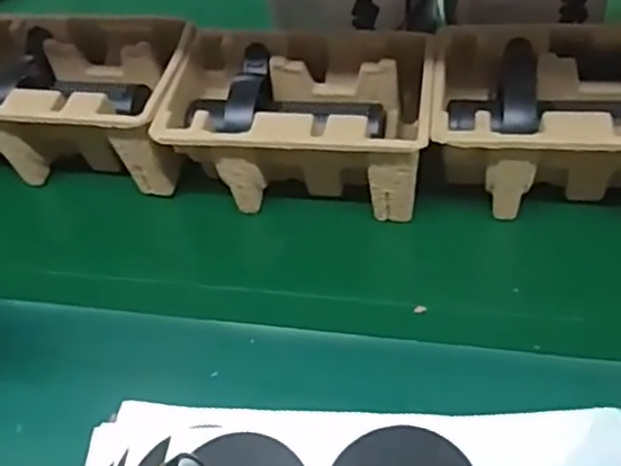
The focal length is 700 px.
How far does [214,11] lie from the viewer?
112.4 centimetres

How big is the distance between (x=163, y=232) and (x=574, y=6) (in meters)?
0.461

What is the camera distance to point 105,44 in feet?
2.265

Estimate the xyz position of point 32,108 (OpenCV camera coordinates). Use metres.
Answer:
(-0.242, -0.108, 0.607)

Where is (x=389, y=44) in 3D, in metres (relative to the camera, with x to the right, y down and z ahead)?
(0.071, -0.169, 0.628)

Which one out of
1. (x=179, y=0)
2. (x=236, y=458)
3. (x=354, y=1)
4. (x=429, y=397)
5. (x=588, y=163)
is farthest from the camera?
(x=179, y=0)

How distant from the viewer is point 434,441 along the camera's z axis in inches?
16.86

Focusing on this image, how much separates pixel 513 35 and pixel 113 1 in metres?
0.657

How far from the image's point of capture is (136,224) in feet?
2.235

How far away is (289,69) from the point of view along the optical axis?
0.613m

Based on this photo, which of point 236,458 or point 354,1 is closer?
point 236,458

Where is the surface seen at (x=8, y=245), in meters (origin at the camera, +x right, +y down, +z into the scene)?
(-0.327, 0.014, 0.758)

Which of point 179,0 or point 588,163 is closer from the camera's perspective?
point 588,163

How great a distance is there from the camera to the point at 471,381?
52.5 cm

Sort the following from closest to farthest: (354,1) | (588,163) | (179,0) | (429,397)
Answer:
(429,397)
(588,163)
(354,1)
(179,0)

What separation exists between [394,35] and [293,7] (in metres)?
0.159

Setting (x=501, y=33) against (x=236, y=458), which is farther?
(x=501, y=33)

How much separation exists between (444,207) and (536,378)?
0.184 meters

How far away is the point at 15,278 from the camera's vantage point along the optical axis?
75.6cm

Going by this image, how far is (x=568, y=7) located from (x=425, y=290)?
1.096ft

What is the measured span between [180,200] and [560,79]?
14.14 inches

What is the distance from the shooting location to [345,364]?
0.554 m

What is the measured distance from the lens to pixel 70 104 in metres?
0.603
